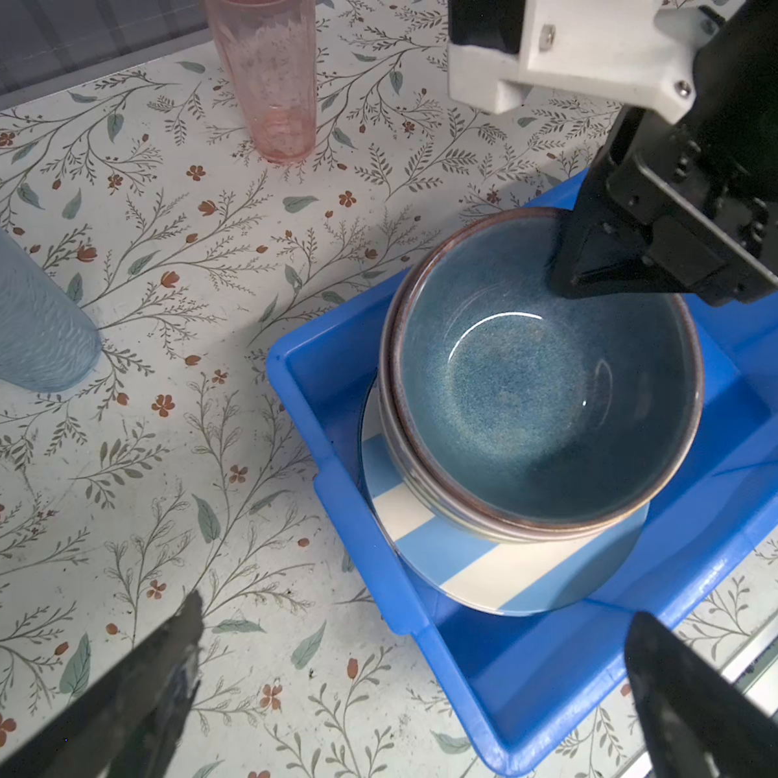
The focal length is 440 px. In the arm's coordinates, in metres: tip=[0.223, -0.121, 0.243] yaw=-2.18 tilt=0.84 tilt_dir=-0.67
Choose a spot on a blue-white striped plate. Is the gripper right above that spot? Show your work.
Blue-white striped plate: pixel (511, 579)
Going straight down, the gripper lands at: (386, 600)
Error right in the image ≈ 0.081 m
Error up in the image ≈ 0.009 m
Image right, in the arm's axes = (cos(yaw), sin(yaw)) = (cos(-2.18), sin(-2.18)) = (-0.572, -0.820)
Image up, in the arm's axes = (-sin(yaw), cos(yaw)) = (0.820, -0.572)
Move = error right × image right + error up × image up = 0.081 × (-0.572, -0.820) + 0.009 × (0.820, -0.572) = (-0.039, -0.072) m
Goal = tip + move = (0.223, -0.121) + (-0.039, -0.072) = (0.184, -0.193) m
Distance to move = √((-0.039)² + (-0.072)²) = 0.082 m
Lined up (within 0.02 m)? 0.082 ≥ 0.02, so no
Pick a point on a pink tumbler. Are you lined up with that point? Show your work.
Pink tumbler: pixel (260, 30)
Going straight down, the gripper lands at: (386, 600)
Error right in the image ≈ -0.091 m
Error up in the image ≈ 0.340 m
Image right, in the arm's axes = (cos(yaw), sin(yaw)) = (cos(-2.18), sin(-2.18)) = (-0.572, -0.820)
Image up, in the arm's axes = (-sin(yaw), cos(yaw)) = (0.820, -0.572)
Move = error right × image right + error up × image up = -0.091 × (-0.572, -0.820) + 0.340 × (0.820, -0.572) = (0.331, -0.120) m
Goal = tip + move = (0.223, -0.121) + (0.331, -0.120) = (0.554, -0.241) m
Distance to move = √(0.331² + (-0.120)²) = 0.352 m
Lined up (within 0.02 m)? 0.352 ≥ 0.02, so no
